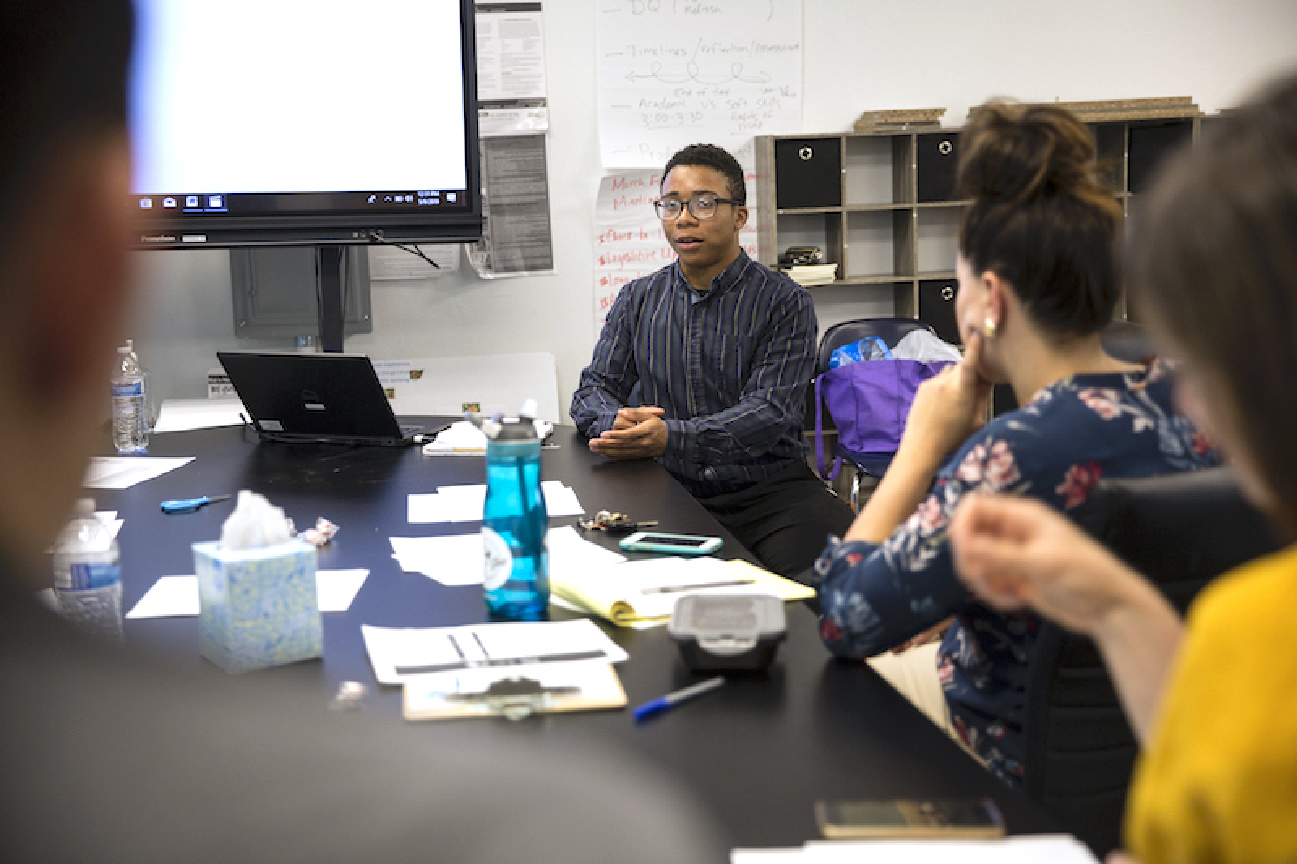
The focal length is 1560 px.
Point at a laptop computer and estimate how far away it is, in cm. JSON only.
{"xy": [320, 401], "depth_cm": 272.5}
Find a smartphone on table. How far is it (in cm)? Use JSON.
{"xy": [910, 817], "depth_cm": 126.1}
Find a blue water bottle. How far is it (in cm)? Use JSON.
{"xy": [514, 521], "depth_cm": 166.7}
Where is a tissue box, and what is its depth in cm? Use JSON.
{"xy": [256, 605], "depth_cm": 152.5}
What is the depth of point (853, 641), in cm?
154.4
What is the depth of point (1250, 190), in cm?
102.4
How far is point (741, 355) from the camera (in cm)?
315.0
